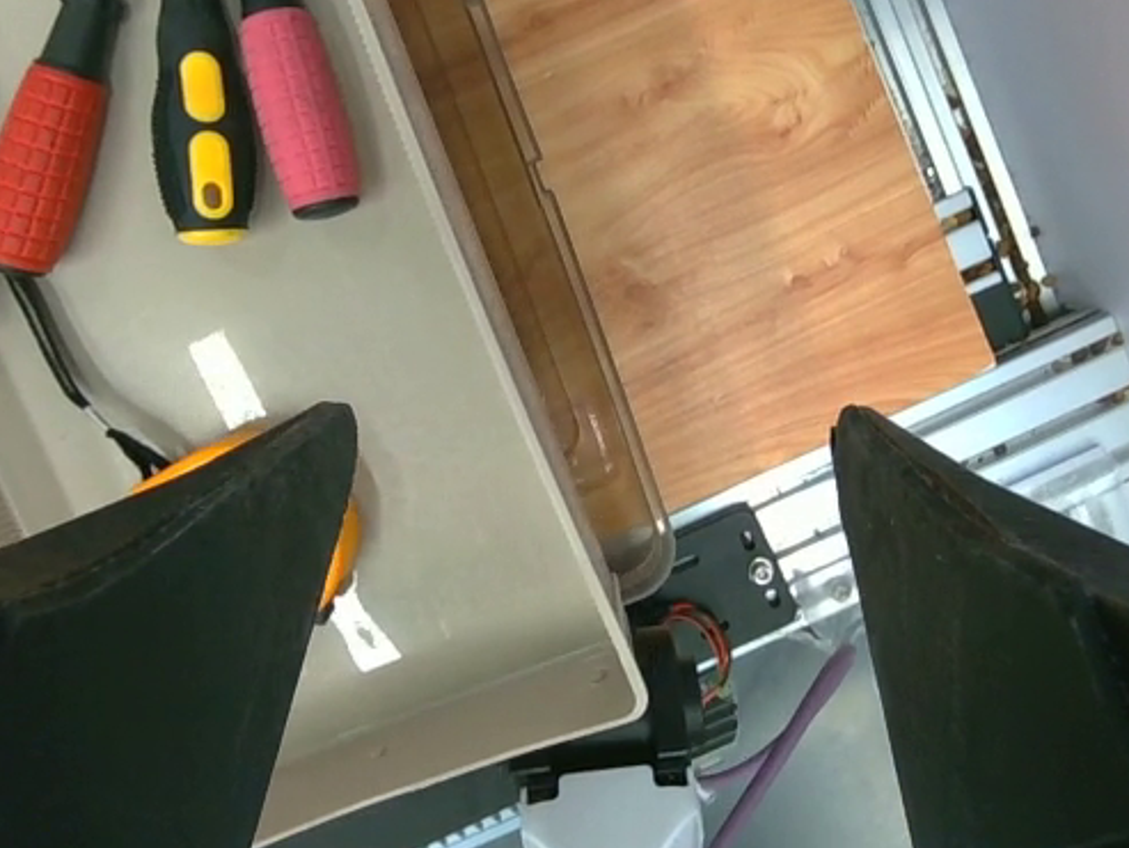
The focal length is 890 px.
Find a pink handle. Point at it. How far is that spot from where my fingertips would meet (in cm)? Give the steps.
Where the fingertips would meet: at (591, 430), depth ≈ 14.9 cm
Pink handle: at (287, 65), depth ≈ 23.3 cm
Ahead = object depth − fingertip depth = 23.3 − 14.9 = 8.4 cm
Right of the fingertips ≈ -8.4 cm
Down from the fingertips ≈ -8.5 cm
Distance = √(ahead² + right² + down²) = √(8.4² + (-8.4)² + (-8.5)²) = 14.6 cm
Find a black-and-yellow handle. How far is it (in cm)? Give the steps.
Pixel: (207, 152)
Edge pixels: (158, 85), (243, 84)
Size in pixels = √((243 − 158)² + (85 − 84)²) = 85 px
Physical size ≈ 2.1 cm
Distance = focal length × physical size / size in pixels = 890 × 2.1 / 85 = 22.0 cm
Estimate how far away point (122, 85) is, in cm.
24.6
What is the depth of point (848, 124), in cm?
45.2
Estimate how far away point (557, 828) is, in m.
0.306
